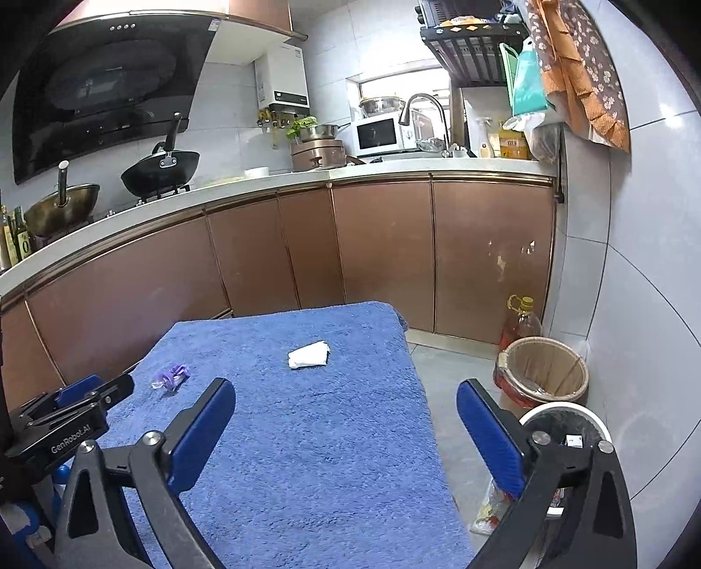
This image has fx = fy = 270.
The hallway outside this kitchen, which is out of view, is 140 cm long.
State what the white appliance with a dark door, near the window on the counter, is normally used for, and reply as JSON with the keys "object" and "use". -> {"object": "microwave oven", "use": "heating or cooking food"}
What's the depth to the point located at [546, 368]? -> Close to 0.670m.
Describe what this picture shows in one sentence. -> Robot gripper jaws are held in front of a table covered with a blue cloth in a kitchen with brown cabinets, a curved counter and two bins on the floor.
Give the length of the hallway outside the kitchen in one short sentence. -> The hallway is 140 cm long.
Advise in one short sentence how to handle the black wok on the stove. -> Hold it by its upright handle and avoid touching the metal, which may be hot.
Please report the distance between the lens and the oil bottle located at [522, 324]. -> 0.780m.
